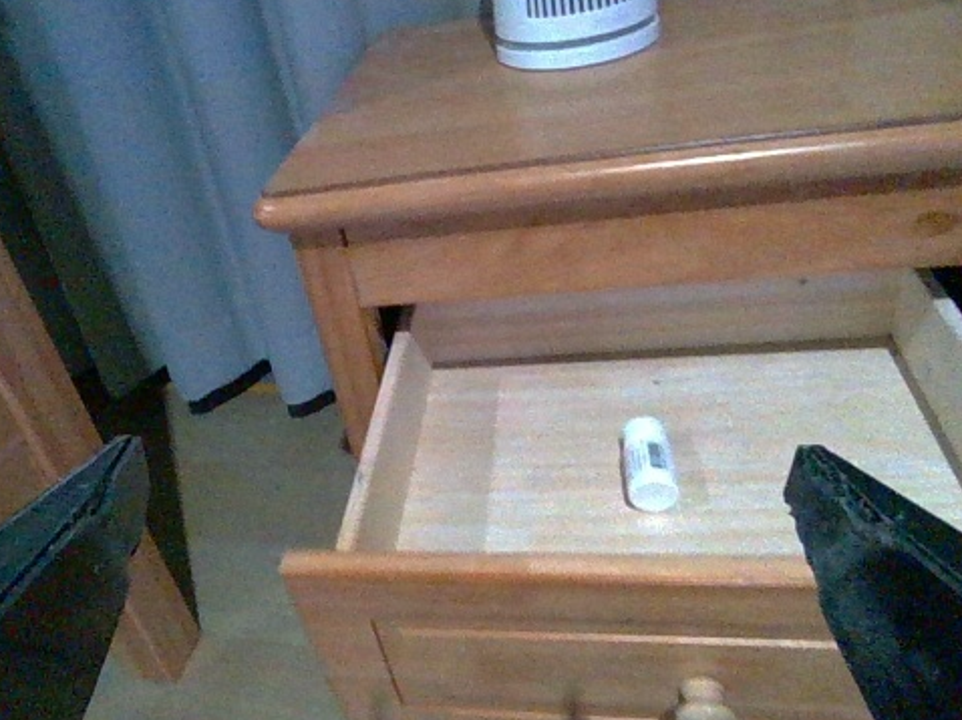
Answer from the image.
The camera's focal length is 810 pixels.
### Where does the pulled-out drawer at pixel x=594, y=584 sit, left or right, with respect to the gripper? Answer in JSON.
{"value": "right"}

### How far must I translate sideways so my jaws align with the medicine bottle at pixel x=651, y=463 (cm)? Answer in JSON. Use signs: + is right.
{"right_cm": 15.3}

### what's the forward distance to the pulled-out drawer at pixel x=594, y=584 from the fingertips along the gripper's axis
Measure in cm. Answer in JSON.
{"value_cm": 16.1}

